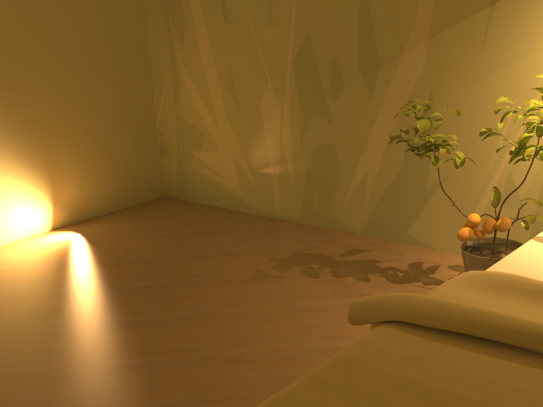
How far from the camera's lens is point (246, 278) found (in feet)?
11.4

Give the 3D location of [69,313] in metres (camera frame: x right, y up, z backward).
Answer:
(-0.88, -0.48, -3.18)

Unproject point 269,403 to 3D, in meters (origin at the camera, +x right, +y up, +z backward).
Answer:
(0.00, -0.44, -1.59)

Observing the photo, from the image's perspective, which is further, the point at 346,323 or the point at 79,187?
the point at 79,187

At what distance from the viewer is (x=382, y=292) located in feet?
10.6

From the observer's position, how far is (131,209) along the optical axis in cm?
474

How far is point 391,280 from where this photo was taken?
3.34m

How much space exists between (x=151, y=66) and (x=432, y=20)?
2035mm

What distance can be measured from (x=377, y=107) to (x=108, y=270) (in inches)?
62.2

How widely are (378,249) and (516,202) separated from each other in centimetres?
74

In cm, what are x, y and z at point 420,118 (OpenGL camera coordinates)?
(61, 35, -303)

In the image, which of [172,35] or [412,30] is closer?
[412,30]

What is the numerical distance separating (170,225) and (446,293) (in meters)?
2.50

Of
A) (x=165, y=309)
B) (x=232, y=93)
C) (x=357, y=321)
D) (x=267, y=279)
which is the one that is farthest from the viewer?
(x=232, y=93)

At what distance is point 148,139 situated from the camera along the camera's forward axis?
15.9 feet

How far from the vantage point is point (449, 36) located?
3.39m

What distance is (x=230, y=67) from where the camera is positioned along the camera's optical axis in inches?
171

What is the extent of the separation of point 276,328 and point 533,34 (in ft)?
5.38

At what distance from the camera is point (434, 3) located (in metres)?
3.40

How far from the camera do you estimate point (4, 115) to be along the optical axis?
4.08 m

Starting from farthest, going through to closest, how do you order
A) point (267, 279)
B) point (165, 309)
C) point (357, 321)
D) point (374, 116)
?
1. point (374, 116)
2. point (267, 279)
3. point (165, 309)
4. point (357, 321)

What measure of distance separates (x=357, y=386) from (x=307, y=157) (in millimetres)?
2561

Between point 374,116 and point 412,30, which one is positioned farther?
point 374,116
